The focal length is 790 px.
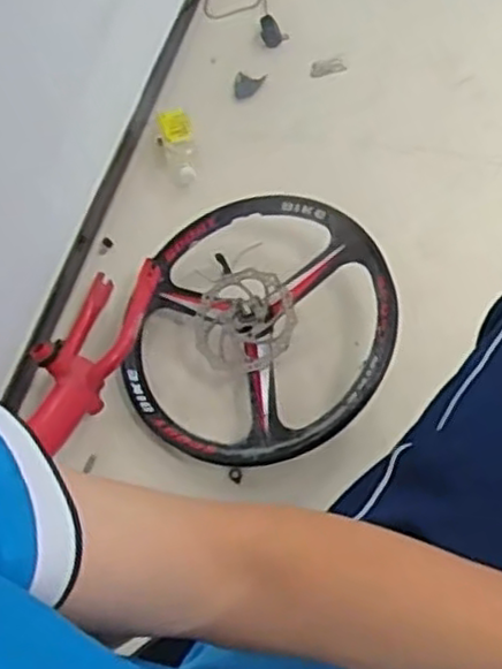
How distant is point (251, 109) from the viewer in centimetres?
149.0

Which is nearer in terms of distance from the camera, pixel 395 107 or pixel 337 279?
pixel 337 279

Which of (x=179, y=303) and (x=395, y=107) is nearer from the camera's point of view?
(x=179, y=303)

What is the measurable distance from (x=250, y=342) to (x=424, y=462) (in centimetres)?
58.1

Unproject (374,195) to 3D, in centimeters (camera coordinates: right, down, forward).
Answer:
(22.7, -25.6, 142.2)

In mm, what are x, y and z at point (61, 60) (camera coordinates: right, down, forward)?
(-206, -301, 871)

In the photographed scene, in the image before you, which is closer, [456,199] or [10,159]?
[10,159]

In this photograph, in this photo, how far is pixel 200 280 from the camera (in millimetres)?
1293

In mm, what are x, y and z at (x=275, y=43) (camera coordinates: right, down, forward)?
(49, -586, 1551)

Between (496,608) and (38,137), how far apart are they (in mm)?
708

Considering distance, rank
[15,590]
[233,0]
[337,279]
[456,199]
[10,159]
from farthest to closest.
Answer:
[233,0] > [456,199] > [337,279] > [10,159] > [15,590]

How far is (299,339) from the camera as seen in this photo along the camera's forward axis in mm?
1198

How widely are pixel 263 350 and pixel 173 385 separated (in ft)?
0.588

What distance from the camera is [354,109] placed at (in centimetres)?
145.6

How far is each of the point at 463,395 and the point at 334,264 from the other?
1.928 feet

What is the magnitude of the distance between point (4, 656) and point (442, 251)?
122.3cm

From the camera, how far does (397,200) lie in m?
1.418

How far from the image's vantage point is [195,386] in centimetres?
122.1

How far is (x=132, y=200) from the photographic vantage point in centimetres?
142.8

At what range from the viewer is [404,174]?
1.411 m

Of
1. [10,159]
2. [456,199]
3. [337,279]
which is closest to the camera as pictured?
[10,159]

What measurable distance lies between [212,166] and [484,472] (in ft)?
3.272

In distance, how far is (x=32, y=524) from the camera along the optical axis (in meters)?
0.317
